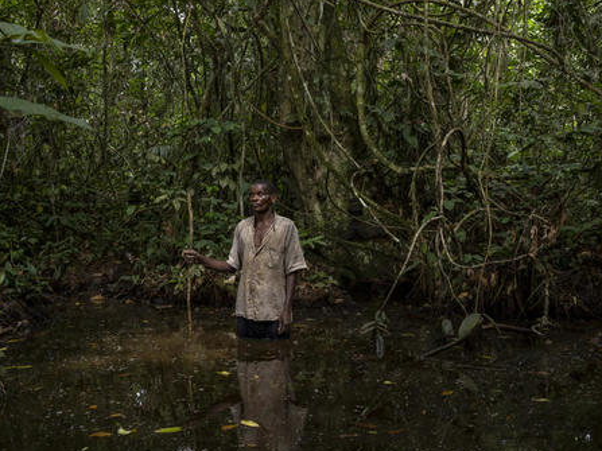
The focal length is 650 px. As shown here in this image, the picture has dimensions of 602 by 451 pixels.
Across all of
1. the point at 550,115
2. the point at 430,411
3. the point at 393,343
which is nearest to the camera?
the point at 430,411

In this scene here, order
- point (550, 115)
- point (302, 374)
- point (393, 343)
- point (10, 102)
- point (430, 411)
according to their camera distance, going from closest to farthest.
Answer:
point (10, 102)
point (430, 411)
point (302, 374)
point (393, 343)
point (550, 115)

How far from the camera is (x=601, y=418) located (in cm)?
330

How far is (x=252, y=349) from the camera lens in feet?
15.8

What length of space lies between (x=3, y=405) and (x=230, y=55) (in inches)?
176

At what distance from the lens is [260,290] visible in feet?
15.8

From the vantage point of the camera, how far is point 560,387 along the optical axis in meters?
3.87

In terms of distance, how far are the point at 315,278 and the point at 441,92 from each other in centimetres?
226

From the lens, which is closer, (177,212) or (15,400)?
(15,400)

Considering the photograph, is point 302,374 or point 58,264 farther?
point 58,264

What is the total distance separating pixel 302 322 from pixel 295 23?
3073 mm

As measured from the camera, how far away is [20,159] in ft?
23.8

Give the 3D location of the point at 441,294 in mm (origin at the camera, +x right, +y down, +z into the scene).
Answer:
(1175, 576, 5404)

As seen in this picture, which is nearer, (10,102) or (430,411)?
(10,102)

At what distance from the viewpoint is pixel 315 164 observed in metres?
7.16

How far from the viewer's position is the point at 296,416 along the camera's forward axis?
3.40m

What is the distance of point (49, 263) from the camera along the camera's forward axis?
724cm

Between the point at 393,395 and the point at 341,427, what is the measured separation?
62 cm

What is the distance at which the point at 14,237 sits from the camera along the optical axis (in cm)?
674

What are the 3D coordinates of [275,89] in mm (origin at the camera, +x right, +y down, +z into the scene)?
(-289, -1557, 7491)

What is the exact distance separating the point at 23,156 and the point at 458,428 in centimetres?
615

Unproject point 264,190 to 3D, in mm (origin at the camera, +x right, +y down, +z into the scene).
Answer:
(-264, -256, 4798)

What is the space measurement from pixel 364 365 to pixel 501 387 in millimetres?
950
